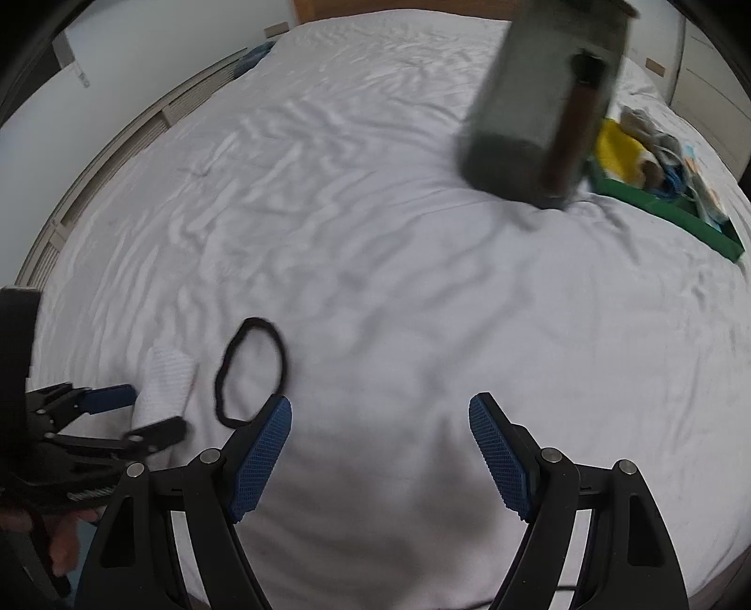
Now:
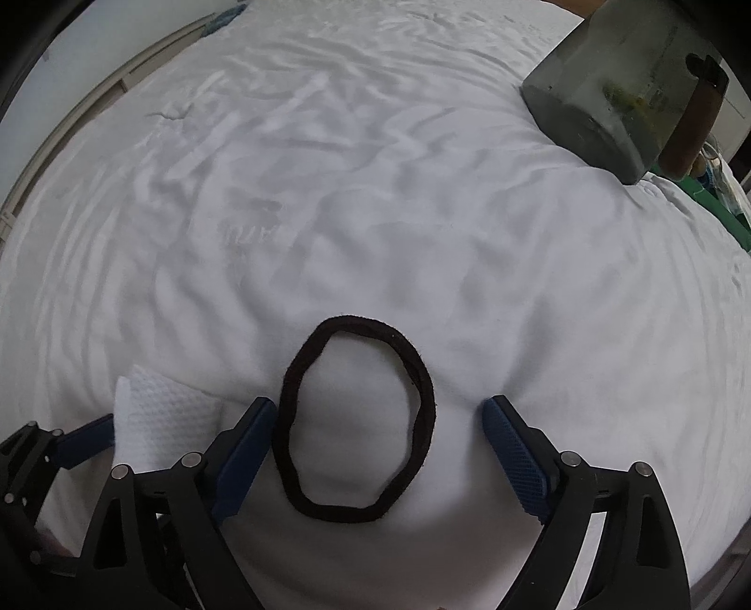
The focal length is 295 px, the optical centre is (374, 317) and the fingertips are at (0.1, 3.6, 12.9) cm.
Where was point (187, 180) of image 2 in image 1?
[202, 232]
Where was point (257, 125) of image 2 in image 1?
[244, 195]
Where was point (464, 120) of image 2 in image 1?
[378, 181]
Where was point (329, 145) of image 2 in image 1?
[282, 212]
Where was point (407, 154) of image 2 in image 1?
[324, 216]
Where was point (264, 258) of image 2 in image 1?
[233, 285]
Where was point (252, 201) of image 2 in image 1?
[234, 250]
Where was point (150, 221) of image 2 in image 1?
[178, 257]
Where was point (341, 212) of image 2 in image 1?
[275, 259]
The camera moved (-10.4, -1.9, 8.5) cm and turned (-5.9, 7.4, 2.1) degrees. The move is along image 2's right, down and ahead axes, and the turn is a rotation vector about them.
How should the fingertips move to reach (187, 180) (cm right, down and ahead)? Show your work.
Same point in image 1: (202, 232)
Lens distortion: too large to triangulate
Depth by eye: about 16.5 cm
Right of the camera: about -13.7 cm
Down from the camera: about -10.0 cm
From the fingertips = (right, down, depth) - fingertips = (-13.7, -10.0, 16.5) - (0.1, 3.6, 12.9) = (-13.8, -13.6, 3.6) cm
Between the fingers? no
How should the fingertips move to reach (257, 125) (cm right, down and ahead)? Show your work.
Same point in image 1: (244, 195)
Lens distortion: large, but it has little effect on this depth
Without the rotation = (244, 195) rotated by (5.9, -7.4, -2.1) degrees = (181, 153)
Parallax in x = 181 - 257 = -76 px
Pixels from centre = 181 - 374 = -193 px
Depth = (focal length * move right - pixels from centre * move ahead) / parallax = (295 * (-10.4) - (-193) * 8.5) / (-76) = (-3068 - (-1640.5)) / (-76) = -1427.5 / (-76) = 18.8 cm
Right of the camera: about -9.6 cm
Down from the camera: about -15.7 cm
From the fingertips = (right, down, depth) - fingertips = (-9.6, -15.7, 18.8) - (0.1, 3.6, 12.9) = (-9.7, -19.3, 5.9) cm
Between the fingers? no
